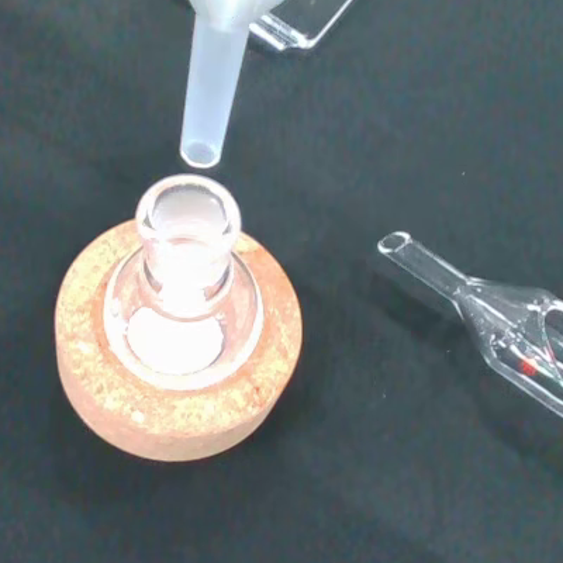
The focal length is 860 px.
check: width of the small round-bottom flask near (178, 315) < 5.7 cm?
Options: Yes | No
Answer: No
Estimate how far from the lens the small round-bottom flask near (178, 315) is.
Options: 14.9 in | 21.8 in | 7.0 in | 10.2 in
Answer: 10.2 in
